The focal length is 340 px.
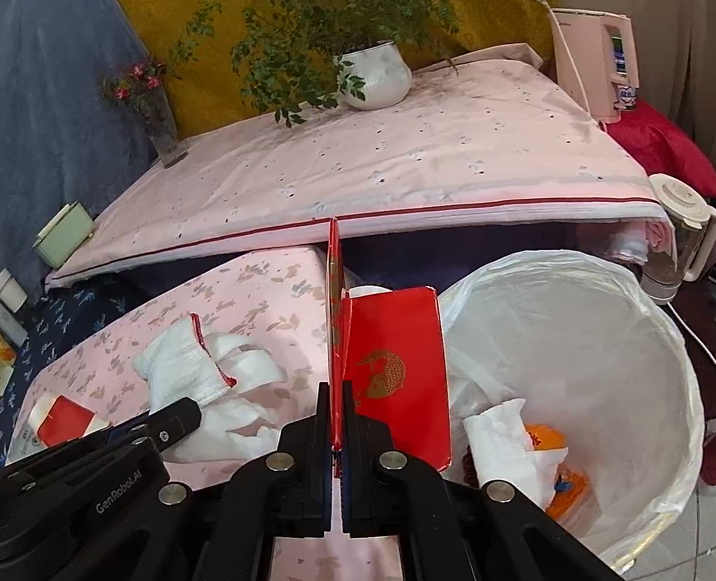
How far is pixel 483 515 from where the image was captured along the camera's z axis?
6.1 centimetres

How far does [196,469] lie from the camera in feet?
0.783

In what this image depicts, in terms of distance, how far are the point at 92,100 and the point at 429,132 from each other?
1123mm

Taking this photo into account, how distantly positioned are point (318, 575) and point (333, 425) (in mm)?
153

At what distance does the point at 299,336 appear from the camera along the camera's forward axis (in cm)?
31.5

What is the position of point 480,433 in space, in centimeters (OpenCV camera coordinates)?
(13.0, 14.6, 32.1)

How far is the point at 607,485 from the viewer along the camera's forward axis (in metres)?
0.236

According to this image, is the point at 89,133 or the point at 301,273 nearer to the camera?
the point at 301,273

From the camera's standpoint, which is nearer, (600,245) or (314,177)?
(600,245)

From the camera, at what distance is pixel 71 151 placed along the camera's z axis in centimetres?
77.8

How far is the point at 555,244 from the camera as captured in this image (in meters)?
0.504

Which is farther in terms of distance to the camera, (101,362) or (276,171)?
(276,171)

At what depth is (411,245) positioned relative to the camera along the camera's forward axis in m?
0.588

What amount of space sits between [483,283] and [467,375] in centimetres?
10.3

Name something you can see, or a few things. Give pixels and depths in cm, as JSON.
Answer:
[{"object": "white-lined trash bin", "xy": [611, 336], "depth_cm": 24.5}]

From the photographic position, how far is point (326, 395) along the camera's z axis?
0.109 meters

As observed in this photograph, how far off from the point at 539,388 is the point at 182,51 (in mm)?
775

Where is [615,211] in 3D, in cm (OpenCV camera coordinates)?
(26.6, -8.5, 27.4)
